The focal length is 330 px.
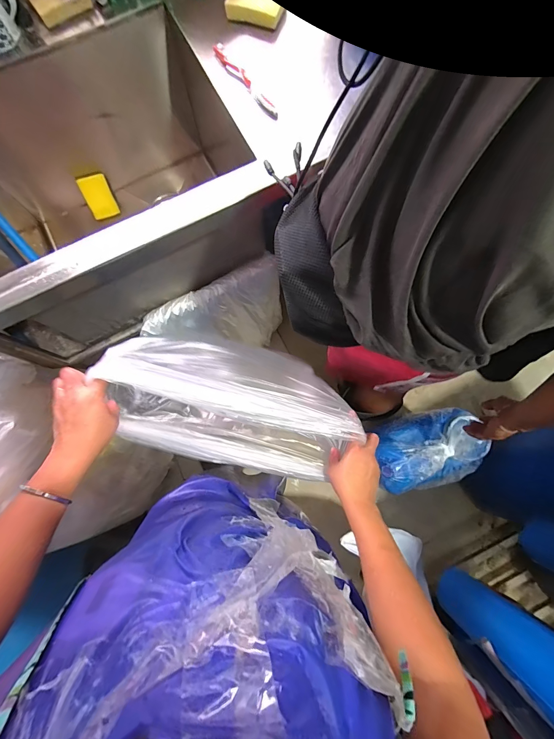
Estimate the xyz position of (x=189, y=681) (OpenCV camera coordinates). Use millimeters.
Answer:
(-46, 164, 173)

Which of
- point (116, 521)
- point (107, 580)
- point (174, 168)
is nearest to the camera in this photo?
point (107, 580)

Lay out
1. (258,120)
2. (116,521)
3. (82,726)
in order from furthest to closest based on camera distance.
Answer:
1. (116,521)
2. (258,120)
3. (82,726)

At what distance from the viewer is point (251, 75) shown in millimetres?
601

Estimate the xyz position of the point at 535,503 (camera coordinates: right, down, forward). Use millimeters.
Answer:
(727, 375, 925)

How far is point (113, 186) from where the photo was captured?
1043 millimetres

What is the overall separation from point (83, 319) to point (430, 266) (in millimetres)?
721

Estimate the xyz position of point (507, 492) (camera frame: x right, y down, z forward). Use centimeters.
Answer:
(71.3, 37.9, 101.9)

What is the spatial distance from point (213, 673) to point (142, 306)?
0.777 m

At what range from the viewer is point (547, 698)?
0.448 meters

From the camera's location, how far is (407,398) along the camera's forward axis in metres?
1.349

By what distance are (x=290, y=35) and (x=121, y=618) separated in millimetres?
938

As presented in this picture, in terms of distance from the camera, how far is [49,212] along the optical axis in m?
0.952

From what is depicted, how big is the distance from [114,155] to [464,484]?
5.246 ft

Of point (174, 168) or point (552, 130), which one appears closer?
point (552, 130)

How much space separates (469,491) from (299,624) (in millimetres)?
1206

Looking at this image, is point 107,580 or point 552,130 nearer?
point 552,130

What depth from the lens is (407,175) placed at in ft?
0.961

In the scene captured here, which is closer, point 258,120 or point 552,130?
point 552,130

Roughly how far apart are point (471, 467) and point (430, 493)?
49.8 cm

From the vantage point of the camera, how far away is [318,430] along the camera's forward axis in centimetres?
51.8

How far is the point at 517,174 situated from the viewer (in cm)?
21.6

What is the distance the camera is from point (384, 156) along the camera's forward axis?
294 mm
